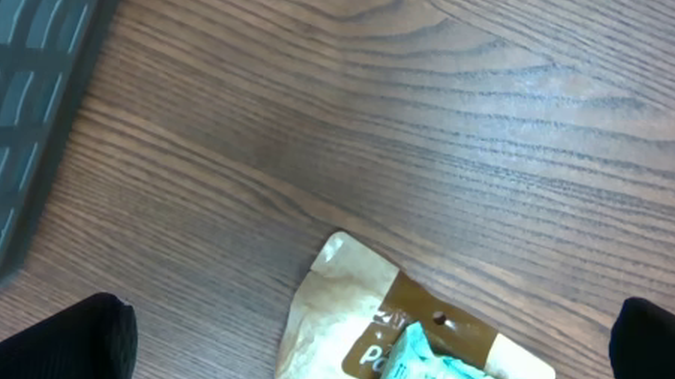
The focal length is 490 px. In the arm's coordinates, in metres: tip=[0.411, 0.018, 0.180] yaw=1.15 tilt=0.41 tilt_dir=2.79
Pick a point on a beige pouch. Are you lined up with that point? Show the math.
Beige pouch: at (361, 300)
Spot straight below the gripper: (368, 195)
Gap right in the picture ≈ -0.002 m
Gap up in the picture ≈ -0.056 m
Picture right, in the arm's axes = (cos(yaw), sin(yaw)) = (cos(1.15), sin(1.15)) = (0.408, 0.913)
Picture up, in the arm's axes = (-sin(yaw), cos(yaw)) = (-0.913, 0.408)
Move = gap right × picture right + gap up × picture up = -0.002 × (0.408, 0.913) + (-0.056) × (-0.913, 0.408) = (0.050, -0.025) m
New position = tip + move = (0.411, 0.018) + (0.050, -0.025) = (0.461, -0.007) m
Length of the move = √(0.050² + (-0.025)²) = 0.056 m
Lined up (within 0.02 m)? 0.056 ≥ 0.02, so no
